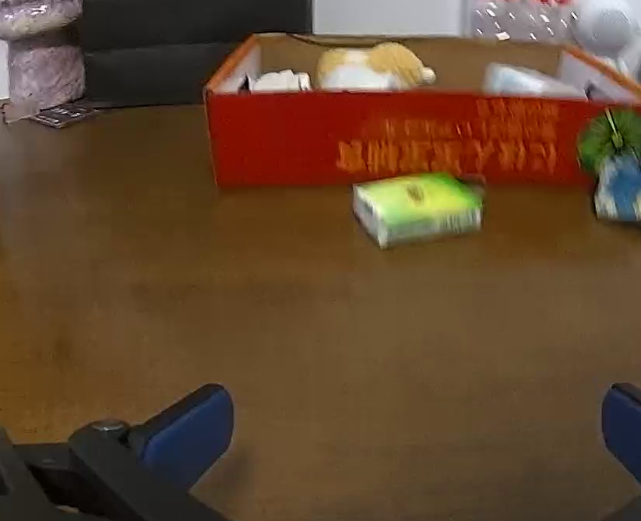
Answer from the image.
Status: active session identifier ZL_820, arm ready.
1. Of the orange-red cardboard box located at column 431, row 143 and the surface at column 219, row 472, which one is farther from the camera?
The orange-red cardboard box located at column 431, row 143.
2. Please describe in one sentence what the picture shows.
The picture shows a brown tabletop with a small green and yellow packet in front of an open red box containing several items, with the blue-tipped jaws of a gripper visible at the lower edges.
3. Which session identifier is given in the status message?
It is ZL_820.
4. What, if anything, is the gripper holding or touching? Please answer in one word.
Nothing
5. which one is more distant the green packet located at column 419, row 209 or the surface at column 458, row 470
The green packet located at column 419, row 209.
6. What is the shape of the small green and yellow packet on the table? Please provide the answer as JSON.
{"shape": "rectangular box"}
